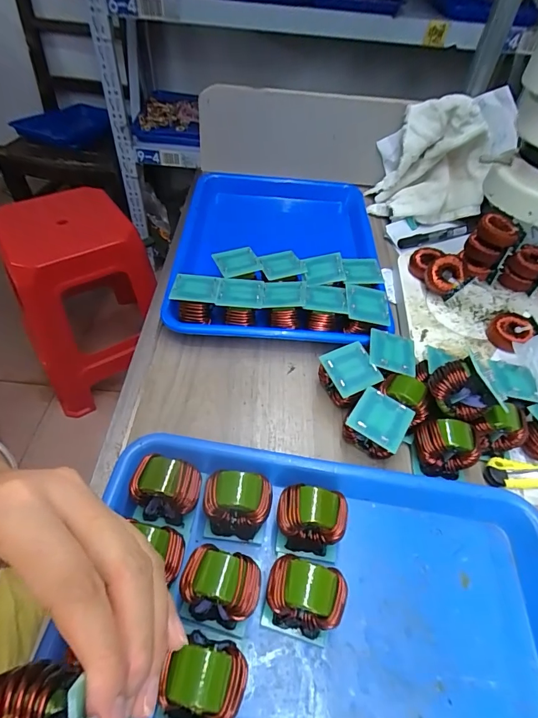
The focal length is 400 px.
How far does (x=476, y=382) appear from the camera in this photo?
31.5 centimetres

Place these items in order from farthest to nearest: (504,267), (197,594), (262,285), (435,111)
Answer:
(435,111) → (504,267) → (262,285) → (197,594)

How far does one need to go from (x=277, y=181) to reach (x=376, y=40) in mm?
757

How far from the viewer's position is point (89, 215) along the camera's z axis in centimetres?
102.8

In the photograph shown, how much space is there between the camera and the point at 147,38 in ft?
4.427

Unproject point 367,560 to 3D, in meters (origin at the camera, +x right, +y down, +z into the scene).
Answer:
(0.074, 0.152, 0.301)

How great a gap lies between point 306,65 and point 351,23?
22.1cm

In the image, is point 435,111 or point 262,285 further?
point 435,111

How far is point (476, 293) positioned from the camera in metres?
0.479

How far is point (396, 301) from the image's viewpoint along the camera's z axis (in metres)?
0.501

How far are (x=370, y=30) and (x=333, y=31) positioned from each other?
102mm

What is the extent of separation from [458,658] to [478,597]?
0.148ft

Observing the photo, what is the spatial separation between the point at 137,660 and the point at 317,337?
1.073ft

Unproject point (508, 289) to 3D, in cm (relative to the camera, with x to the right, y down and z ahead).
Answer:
(29.4, -8.5, 48.8)

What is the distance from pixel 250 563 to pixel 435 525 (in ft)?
0.521

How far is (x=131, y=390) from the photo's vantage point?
15.34 inches

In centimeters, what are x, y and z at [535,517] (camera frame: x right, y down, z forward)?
(20.2, 12.0, 30.2)

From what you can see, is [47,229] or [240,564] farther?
[47,229]

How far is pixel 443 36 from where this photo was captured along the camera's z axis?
1.030 m

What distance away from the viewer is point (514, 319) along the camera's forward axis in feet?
1.381

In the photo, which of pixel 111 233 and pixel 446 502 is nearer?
pixel 446 502

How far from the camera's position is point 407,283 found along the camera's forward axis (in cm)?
48.7

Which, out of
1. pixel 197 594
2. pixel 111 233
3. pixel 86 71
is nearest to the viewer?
pixel 197 594
